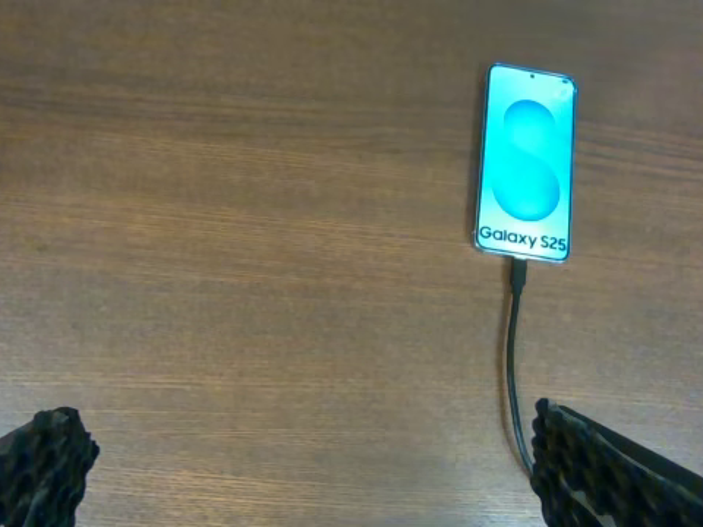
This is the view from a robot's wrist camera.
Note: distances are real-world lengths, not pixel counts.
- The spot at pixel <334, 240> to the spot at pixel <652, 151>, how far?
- From the spot at pixel <334, 240> to the spot at pixel <652, 151> it is 262 mm.
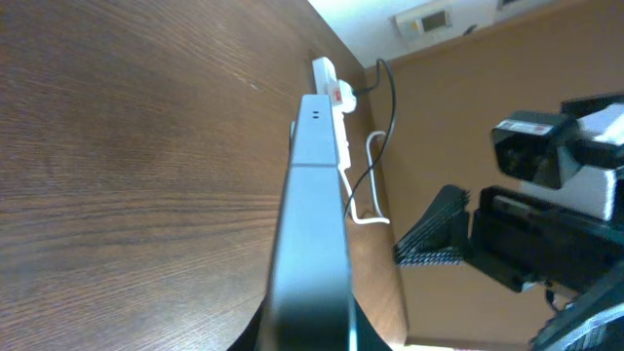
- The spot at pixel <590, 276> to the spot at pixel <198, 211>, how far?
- From the spot at pixel <590, 276> to the spot at pixel <198, 211> it is 279 mm.
